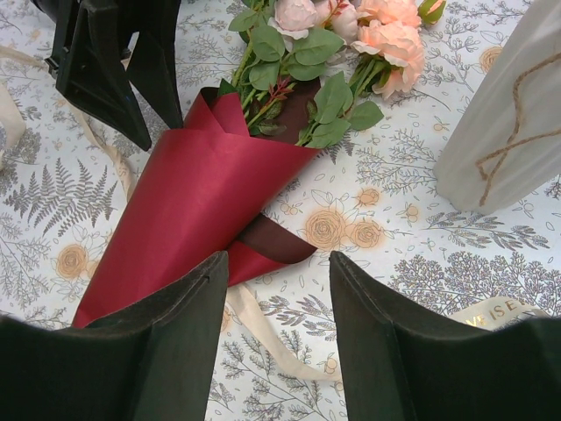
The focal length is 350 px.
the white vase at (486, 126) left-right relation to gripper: Right
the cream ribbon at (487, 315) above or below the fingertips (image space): Below
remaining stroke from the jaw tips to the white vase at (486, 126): 107 mm
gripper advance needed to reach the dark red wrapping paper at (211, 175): 147 mm
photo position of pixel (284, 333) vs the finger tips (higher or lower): Lower
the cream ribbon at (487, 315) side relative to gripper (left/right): Right
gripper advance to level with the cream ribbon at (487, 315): 46 mm
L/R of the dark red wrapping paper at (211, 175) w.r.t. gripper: Left
